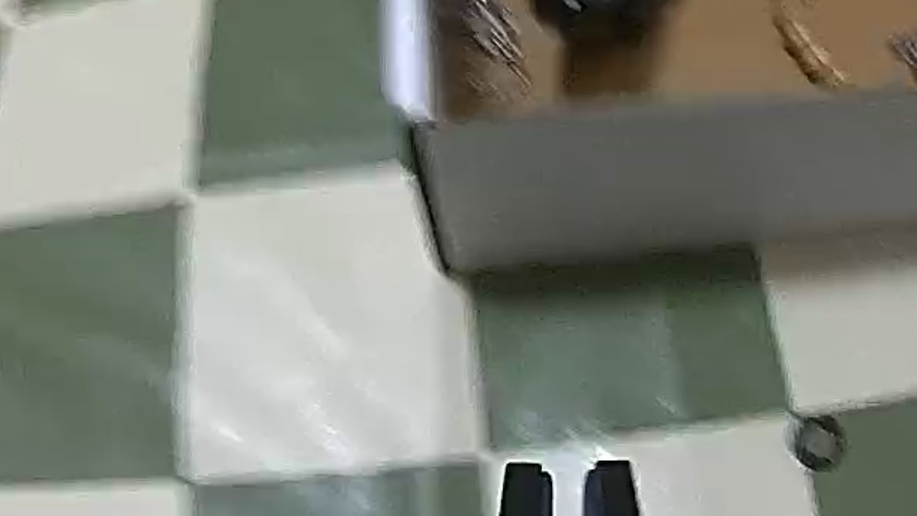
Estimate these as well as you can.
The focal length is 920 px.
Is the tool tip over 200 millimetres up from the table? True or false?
False
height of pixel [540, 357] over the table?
0 millimetres
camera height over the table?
215 millimetres
